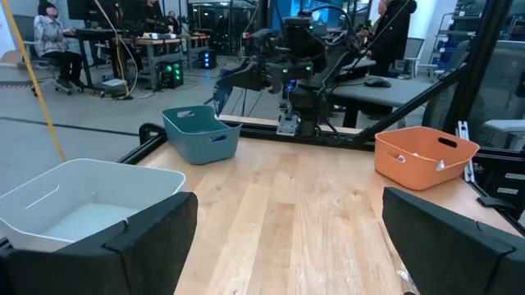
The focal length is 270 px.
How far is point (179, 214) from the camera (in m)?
0.09
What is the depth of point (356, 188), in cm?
53.6
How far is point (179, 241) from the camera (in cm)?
8.7
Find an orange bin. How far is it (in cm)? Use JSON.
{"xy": [440, 152], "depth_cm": 63.6}
